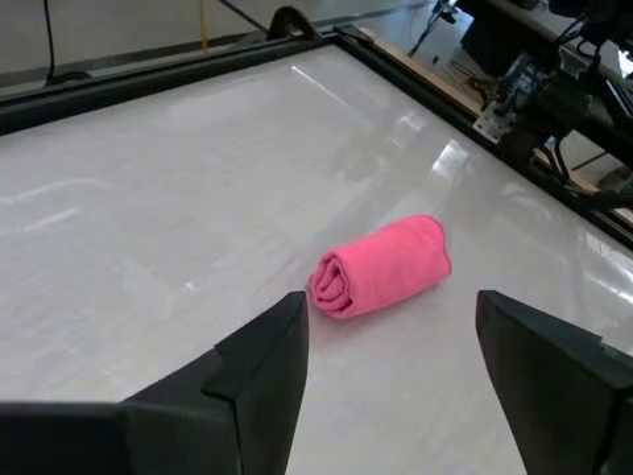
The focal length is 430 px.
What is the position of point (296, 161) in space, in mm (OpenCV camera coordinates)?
(-21, -81, 459)

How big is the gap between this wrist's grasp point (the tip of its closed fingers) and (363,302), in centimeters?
21.5

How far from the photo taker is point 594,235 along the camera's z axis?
24.76 inches

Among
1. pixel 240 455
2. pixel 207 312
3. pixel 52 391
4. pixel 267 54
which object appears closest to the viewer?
pixel 240 455

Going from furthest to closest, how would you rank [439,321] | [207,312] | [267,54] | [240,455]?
[267,54]
[439,321]
[207,312]
[240,455]

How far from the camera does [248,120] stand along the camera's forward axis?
47.6cm

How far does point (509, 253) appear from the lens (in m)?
0.505

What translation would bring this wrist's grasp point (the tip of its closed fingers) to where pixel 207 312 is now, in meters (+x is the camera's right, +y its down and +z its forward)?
(-0.094, 0.031, 0.194)

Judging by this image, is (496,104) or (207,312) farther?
(496,104)

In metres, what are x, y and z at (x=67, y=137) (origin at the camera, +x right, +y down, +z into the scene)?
(-0.198, -0.080, 0.358)

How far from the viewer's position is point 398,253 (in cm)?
34.9

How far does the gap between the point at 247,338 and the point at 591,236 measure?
698 millimetres

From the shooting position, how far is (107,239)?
0.310m

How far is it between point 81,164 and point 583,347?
0.366 metres

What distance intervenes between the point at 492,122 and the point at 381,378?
0.518 metres

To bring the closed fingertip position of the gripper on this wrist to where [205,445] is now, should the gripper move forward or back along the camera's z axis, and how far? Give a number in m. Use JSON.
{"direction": "back", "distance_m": 0.057}

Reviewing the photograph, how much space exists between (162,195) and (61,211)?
0.072m

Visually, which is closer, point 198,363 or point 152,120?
point 198,363

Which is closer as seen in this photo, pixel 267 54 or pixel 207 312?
pixel 207 312

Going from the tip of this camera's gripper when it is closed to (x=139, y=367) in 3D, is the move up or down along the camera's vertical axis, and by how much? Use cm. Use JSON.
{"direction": "down", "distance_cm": 5.7}

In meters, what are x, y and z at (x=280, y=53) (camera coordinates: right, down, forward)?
(-0.050, -0.259, 0.607)

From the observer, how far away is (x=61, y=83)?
38.3 centimetres

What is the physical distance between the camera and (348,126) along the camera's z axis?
0.554 m

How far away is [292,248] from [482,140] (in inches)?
17.64

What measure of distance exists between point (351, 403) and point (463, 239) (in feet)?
0.870

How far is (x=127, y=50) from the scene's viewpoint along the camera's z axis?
6.717 ft

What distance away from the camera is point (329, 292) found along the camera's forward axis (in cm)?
31.7
